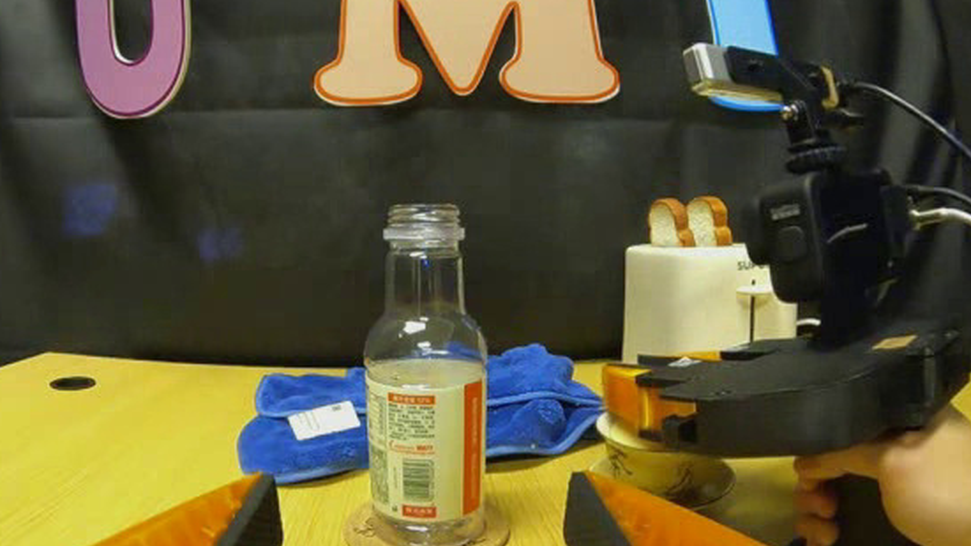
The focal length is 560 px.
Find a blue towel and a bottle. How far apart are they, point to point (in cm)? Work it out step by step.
Blue towel: at (546, 407), depth ≈ 40.1 cm
Bottle: at (421, 345), depth ≈ 26.0 cm
Gap across the image ≈ 12.8 cm
Depth gap = 40.1 - 26.0 = 14.1 cm
Straight-line distance = √(gap across the image² + depth gap²) = √(12.8² + 14.1²) = 19.0 cm
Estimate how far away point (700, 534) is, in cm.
10.4
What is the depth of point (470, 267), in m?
0.642
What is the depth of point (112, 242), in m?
0.643
